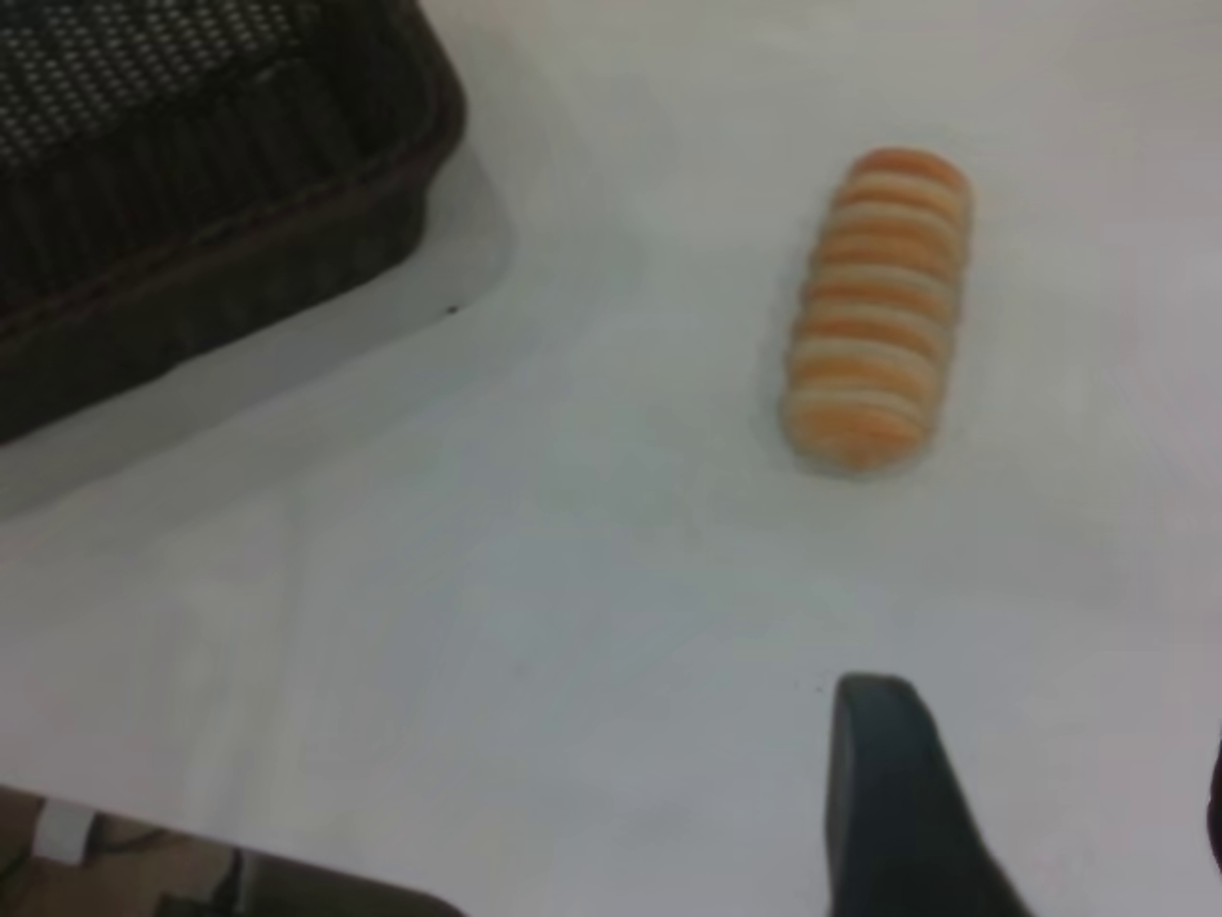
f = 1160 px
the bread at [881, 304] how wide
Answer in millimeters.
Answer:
About 64 millimeters
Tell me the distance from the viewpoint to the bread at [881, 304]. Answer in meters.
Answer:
About 0.462 meters
